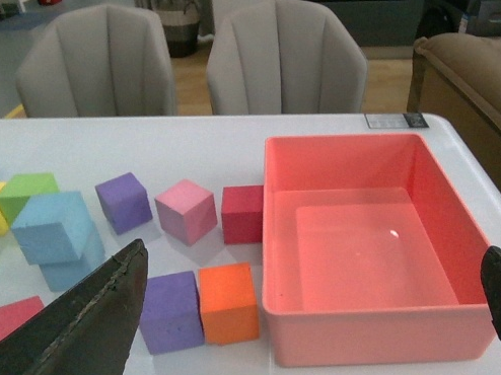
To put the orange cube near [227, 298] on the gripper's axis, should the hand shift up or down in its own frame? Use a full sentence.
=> For pointing at the orange cube near [227, 298], the required vertical shift in the gripper frame is down.
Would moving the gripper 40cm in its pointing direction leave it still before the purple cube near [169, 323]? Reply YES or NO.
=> NO
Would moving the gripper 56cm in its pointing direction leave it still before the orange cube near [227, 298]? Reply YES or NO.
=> NO
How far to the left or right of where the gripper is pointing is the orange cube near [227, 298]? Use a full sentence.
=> The arm's lateral step to align the jaws with the orange cube near [227, 298] is 2.6in to the left.
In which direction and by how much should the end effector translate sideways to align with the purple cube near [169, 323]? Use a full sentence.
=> The left/right displacement of the purple cube near [169, 323] relative to the tool tip is 4.9in to the left.
